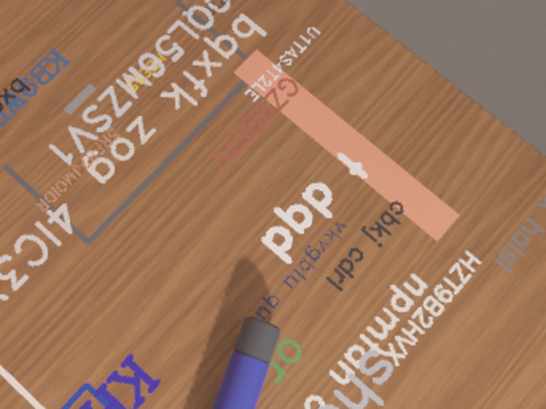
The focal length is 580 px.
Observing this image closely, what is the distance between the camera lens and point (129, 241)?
0.757 feet

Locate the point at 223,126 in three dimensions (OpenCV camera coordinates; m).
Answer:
(-0.022, -0.033, 0.251)

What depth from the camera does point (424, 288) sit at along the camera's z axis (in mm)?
244

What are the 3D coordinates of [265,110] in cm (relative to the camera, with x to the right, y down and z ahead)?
(-0.4, -4.0, 25.6)

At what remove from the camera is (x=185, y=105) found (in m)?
0.252

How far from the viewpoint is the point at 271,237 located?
0.240m

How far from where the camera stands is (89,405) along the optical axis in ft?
0.687

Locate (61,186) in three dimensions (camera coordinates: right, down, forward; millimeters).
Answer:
(-88, -8, 233)

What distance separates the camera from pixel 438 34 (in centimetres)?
112.6

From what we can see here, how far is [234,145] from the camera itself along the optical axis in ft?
0.819

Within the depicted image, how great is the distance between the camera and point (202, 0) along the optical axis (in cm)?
26.8

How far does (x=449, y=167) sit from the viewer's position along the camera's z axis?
10.27 inches
